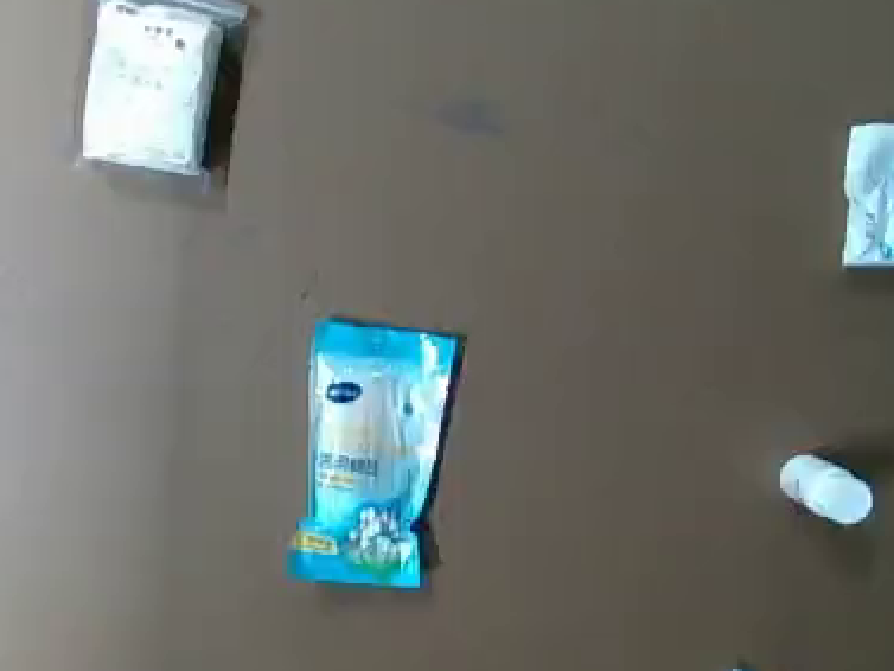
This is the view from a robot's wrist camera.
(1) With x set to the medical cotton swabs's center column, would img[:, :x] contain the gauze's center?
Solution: yes
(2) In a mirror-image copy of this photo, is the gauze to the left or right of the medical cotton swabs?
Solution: right
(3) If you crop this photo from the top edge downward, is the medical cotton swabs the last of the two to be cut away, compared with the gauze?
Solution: yes
